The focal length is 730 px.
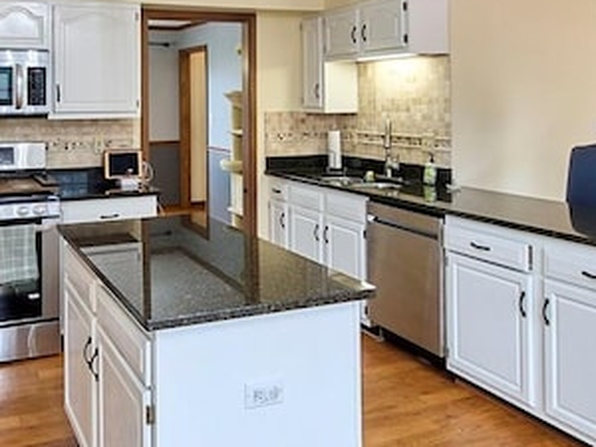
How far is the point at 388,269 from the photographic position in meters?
4.21

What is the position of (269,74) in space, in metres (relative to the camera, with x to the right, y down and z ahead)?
(-0.22, -1.11, 5.42)

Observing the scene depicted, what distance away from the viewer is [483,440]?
320 centimetres

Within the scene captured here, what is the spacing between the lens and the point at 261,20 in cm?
535

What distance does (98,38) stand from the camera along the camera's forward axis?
173 inches

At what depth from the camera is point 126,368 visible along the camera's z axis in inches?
77.8

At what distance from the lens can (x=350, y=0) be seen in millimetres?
4930

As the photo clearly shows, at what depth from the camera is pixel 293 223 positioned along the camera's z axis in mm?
5204

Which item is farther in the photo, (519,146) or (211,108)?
(211,108)

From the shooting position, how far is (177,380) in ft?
5.88

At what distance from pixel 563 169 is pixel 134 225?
3210mm

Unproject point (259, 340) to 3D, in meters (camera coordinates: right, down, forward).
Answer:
(-0.10, 0.30, 1.90)

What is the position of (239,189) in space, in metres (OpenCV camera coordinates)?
(-0.50, -0.28, 6.10)

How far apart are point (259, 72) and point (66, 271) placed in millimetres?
2927

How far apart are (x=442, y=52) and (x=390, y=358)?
6.03 ft

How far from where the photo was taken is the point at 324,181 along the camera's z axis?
485cm

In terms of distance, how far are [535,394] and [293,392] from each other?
1649 mm

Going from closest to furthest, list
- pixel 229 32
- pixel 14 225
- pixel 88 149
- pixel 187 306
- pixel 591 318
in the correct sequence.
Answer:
1. pixel 187 306
2. pixel 591 318
3. pixel 14 225
4. pixel 88 149
5. pixel 229 32

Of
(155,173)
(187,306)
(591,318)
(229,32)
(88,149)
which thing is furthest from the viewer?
(155,173)

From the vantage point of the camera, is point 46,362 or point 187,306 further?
point 46,362

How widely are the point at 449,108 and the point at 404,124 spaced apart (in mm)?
465

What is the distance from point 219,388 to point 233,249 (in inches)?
30.5

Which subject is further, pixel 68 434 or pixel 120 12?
pixel 120 12
